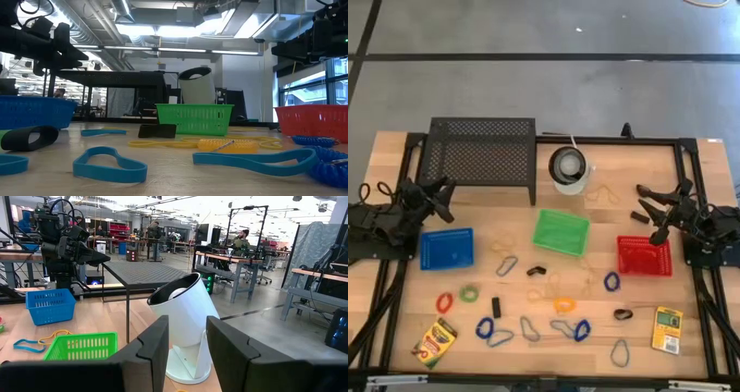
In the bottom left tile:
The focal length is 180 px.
Q: Based on the wrist camera image, which vertical direction must the end effector shift to point directly at the white cup-like container at (182, 327)?
a) down
b) up
a) down
How far forward along the gripper's pointing direction does the white cup-like container at (182, 327) sit relative to the gripper's fingertips?
a) 10 cm
b) 16 cm
b) 16 cm
